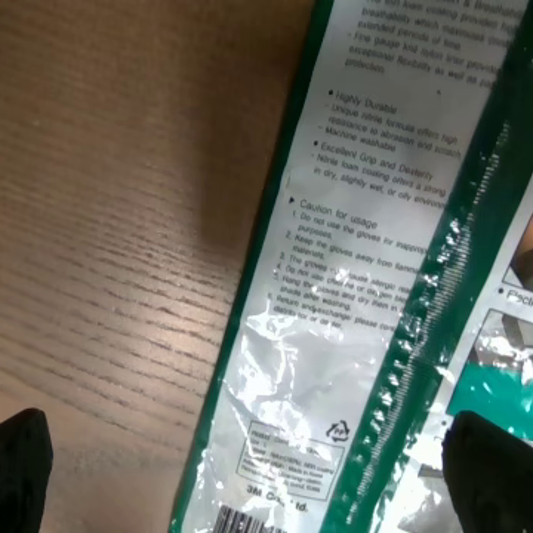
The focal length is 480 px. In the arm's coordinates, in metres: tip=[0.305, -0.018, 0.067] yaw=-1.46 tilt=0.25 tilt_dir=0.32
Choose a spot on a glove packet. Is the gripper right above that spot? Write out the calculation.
Glove packet: pixel (434, 267)
Going straight down, the gripper lands at: (252, 326)
Error right in the image ≈ 0.057 m
Error up in the image ≈ 0.023 m
Image right, in the arm's axes = (cos(yaw), sin(yaw)) = (cos(-1.46), sin(-1.46)) = (0.111, -0.994)
Image up, in the arm's axes = (-sin(yaw), cos(yaw)) = (0.994, 0.111)
Move = error right × image right + error up × image up = 0.057 × (0.111, -0.994) + 0.023 × (0.994, 0.111) = (0.029, -0.054) m
New position = tip + move = (0.305, -0.018) + (0.029, -0.054) = (0.334, -0.072) m
Length of the move = √(0.029² + (-0.054)²) = 0.061 m
Lined up (within 0.02 m)? 0.061 ≥ 0.02, so no
